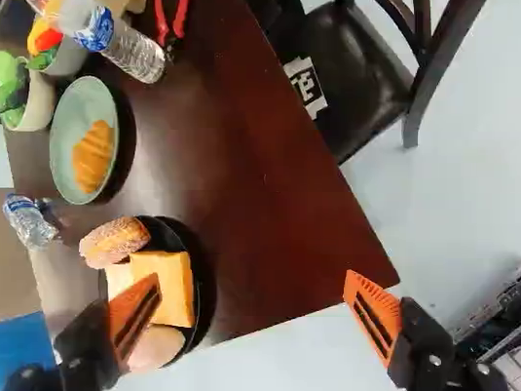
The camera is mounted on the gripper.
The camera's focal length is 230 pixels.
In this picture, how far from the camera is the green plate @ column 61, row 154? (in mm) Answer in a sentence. From the viewpoint of this photo, the green plate @ column 61, row 154 is 524 millimetres away.
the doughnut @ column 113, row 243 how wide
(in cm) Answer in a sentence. The doughnut @ column 113, row 243 is roughly 6.5 centimetres across.
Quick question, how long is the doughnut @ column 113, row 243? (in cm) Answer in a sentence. At full length, the doughnut @ column 113, row 243 measures close to 11.2 centimetres.
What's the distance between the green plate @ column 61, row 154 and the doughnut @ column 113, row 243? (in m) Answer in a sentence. Between the green plate @ column 61, row 154 and the doughnut @ column 113, row 243, the distance is 0.336 metres.
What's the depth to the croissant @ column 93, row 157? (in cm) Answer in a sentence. The croissant @ column 93, row 157 sits 42.7 centimetres from the camera.
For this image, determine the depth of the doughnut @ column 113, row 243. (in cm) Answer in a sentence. Looking through the camera, the doughnut @ column 113, row 243 is about 35.8 centimetres away.
